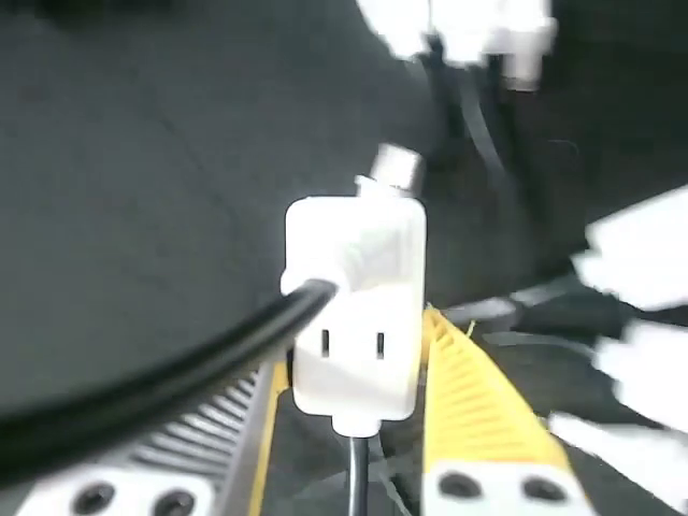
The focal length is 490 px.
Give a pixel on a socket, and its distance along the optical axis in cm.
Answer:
(361, 253), 11.3 cm

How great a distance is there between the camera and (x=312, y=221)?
0.370 feet

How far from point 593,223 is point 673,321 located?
42mm

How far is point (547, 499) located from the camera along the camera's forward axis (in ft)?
0.241

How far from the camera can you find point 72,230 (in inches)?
11.45

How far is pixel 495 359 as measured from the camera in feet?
0.629

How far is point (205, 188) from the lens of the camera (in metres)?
0.249

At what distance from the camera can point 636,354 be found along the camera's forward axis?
15.6cm

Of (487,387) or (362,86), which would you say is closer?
(487,387)

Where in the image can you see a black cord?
[162, 377]

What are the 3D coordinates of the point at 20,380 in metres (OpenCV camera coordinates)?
(-0.200, 0.082, 0.314)

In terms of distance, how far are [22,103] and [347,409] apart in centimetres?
30.3

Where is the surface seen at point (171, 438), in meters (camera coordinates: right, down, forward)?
(-0.027, 0.031, 0.083)

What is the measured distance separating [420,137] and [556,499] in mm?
154

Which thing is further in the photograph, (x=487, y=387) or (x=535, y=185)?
(x=535, y=185)

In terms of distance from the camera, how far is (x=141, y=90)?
0.871 ft

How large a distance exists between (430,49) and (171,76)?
0.140m

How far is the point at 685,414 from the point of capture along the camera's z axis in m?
0.150

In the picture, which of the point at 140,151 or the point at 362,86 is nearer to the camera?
the point at 362,86
